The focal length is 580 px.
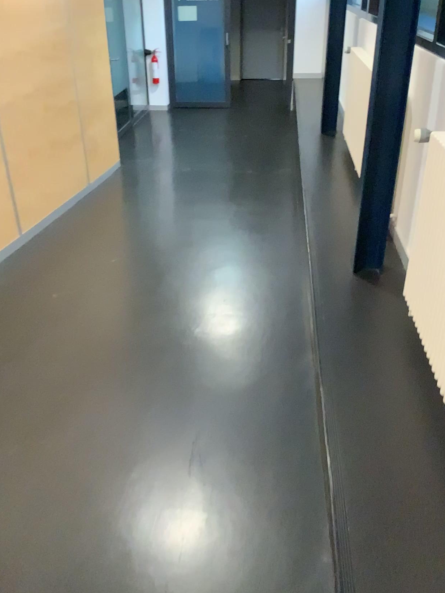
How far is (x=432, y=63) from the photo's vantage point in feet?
8.58

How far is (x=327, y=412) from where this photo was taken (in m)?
2.18

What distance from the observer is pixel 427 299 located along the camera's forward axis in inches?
88.3

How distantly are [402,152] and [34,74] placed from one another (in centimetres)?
283

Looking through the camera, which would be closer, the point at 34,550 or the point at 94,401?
the point at 34,550

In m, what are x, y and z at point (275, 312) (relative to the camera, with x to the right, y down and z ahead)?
(0.29, 0.09, 3.14)

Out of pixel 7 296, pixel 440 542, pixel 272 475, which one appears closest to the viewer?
pixel 440 542

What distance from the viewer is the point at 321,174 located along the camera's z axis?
16.0ft

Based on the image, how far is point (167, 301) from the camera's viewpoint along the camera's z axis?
331cm

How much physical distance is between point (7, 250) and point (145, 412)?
2248 mm

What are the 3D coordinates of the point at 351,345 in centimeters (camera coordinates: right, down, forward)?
(56, 21, 253)

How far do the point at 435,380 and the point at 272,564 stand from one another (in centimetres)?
100

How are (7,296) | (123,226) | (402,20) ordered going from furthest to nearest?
(123,226), (7,296), (402,20)

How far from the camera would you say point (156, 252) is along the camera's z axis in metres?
4.05

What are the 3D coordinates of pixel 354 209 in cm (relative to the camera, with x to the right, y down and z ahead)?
(90, -59, 397)

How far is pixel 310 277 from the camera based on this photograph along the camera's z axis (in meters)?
3.36

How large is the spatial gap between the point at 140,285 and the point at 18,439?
152 centimetres

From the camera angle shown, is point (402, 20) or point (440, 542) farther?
point (402, 20)

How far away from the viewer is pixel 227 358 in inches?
107

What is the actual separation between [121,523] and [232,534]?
345 millimetres

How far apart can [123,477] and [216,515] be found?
1.20 ft

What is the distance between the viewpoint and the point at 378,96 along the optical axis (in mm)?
2875

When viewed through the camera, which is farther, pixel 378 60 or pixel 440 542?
pixel 378 60
